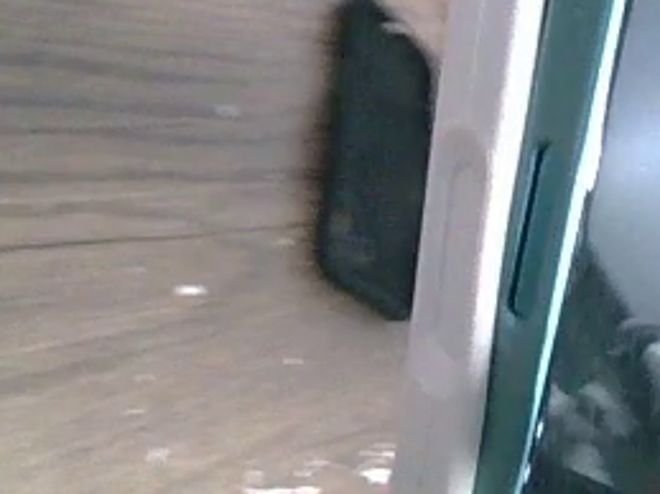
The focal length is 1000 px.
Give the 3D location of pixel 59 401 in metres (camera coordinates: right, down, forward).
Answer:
(-0.082, 0.047, 0.317)

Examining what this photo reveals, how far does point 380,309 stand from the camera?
454 mm

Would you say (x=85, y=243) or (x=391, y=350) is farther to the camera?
(x=391, y=350)

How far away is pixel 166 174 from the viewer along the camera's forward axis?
37.2cm

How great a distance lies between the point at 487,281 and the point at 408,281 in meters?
0.371

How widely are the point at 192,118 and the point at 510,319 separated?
29.7cm

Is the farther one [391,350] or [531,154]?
[391,350]

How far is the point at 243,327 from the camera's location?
0.389m

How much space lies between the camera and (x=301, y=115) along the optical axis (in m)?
0.444

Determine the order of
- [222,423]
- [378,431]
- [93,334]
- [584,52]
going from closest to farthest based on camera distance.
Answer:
[584,52], [93,334], [222,423], [378,431]

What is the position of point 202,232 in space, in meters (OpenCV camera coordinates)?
(-0.047, -0.005, 0.381)

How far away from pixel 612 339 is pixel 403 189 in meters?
0.374

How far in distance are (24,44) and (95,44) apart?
3.1 centimetres

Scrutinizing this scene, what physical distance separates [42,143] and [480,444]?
0.253 metres

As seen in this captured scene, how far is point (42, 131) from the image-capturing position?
0.331 meters

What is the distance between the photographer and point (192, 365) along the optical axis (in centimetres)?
36.3

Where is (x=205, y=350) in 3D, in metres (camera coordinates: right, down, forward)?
(-0.045, 0.038, 0.371)

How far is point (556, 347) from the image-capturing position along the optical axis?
0.347 ft

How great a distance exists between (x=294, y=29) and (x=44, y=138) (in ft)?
0.512

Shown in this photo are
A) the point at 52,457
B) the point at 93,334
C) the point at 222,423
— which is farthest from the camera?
the point at 222,423

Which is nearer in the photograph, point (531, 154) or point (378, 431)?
point (531, 154)

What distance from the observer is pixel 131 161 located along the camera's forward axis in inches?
14.15

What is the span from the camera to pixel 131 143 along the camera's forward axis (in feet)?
1.184
